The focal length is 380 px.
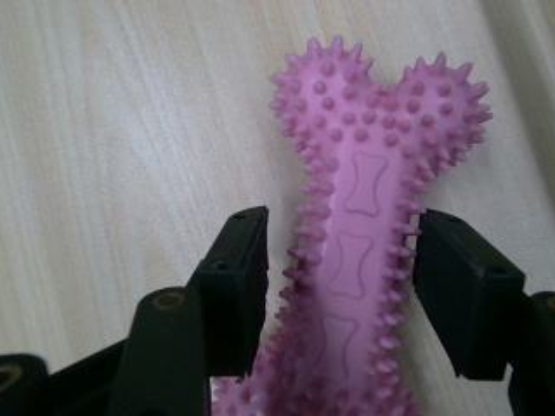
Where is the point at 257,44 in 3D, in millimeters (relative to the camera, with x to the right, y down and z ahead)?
(-7, -55, 127)

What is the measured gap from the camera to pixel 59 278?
132 mm

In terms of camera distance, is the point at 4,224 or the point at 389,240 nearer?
the point at 389,240

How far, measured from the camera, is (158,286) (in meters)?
0.127

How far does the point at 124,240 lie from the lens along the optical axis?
0.130 metres

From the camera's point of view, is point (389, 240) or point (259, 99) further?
point (259, 99)

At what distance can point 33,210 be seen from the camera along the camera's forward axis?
0.443 ft

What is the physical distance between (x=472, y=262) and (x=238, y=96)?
0.298 feet

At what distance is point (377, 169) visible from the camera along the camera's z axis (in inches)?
3.70

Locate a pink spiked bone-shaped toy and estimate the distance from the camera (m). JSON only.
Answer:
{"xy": [363, 200], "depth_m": 0.093}

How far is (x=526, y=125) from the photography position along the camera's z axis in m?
0.113

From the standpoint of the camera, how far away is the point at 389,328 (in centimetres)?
8.0

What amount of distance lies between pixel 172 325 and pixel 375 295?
0.045 metres

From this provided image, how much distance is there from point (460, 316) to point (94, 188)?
0.390 ft

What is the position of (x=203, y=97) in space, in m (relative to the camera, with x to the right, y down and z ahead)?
(-0.025, -0.037, 0.129)

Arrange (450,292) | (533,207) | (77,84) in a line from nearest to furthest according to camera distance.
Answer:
(450,292) < (533,207) < (77,84)

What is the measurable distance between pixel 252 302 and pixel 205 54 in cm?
9.0

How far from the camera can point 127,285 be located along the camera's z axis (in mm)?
129
